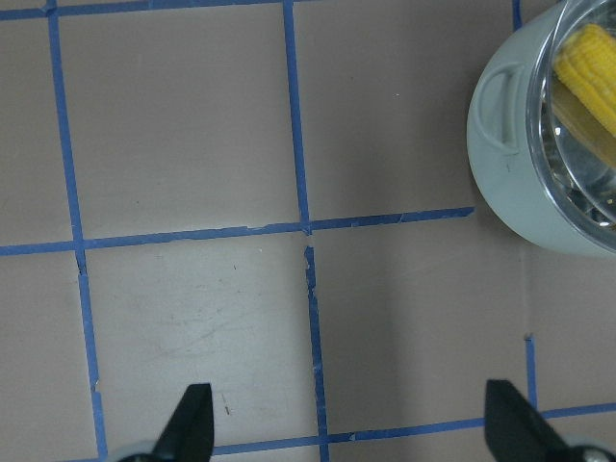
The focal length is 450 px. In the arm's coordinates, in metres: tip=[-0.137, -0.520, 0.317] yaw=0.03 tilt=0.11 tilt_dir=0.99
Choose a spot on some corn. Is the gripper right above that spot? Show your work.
Corn: at (584, 63)
Spot straight below the gripper: (306, 279)
Offset right in the picture ≈ 0.243 m
Offset up in the picture ≈ 0.196 m
Picture right, in the arm's axes = (cos(yaw), sin(yaw)) = (cos(0.03), sin(0.03)) = (1.000, 0.030)
Picture up, in the arm's axes = (-sin(yaw), cos(yaw)) = (-0.030, 1.000)
Move = offset right * picture right + offset up * picture up = 0.243 * (1.000, 0.030) + 0.196 * (-0.030, 1.000) = (0.237, 0.203) m
Goal = tip + move = (-0.137, -0.520) + (0.237, 0.203) = (0.100, -0.317) m
Length of the move = sqrt(0.237^2 + 0.203^2) = 0.312 m
Lined up (within 0.02 m)? 0.312 >= 0.02, so no
